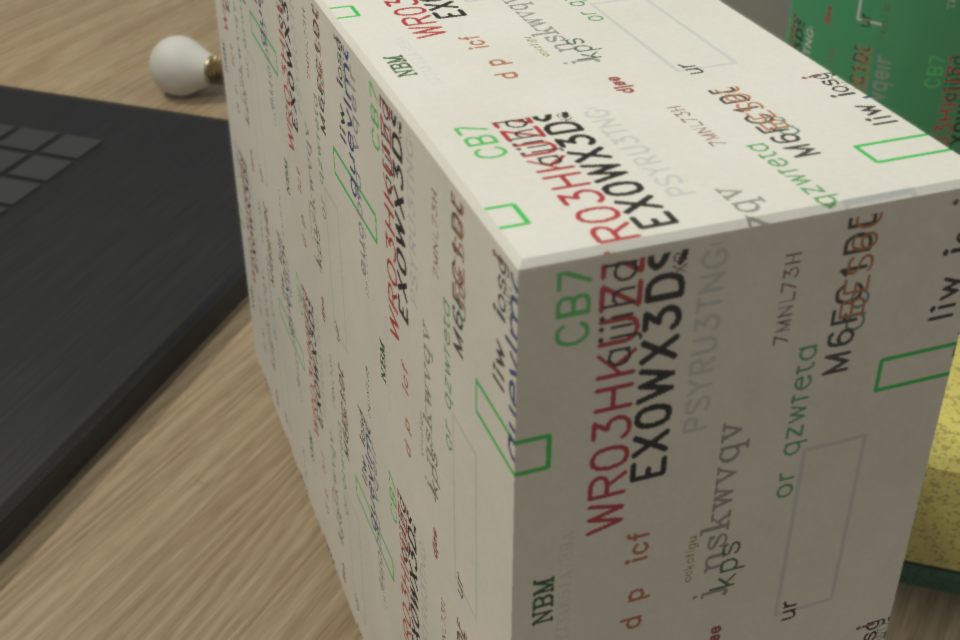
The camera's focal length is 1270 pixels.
> How much farther off is the bulb at pixel (184,66) than the point at (5,178) in millimetres? Digits only.
79
> Which is closer to where the photo was taken from, the point at (955,238) or the point at (298,337)?
point at (955,238)
> Is the point at (292,118) in front of the point at (53,350), as seen from the camera?
yep
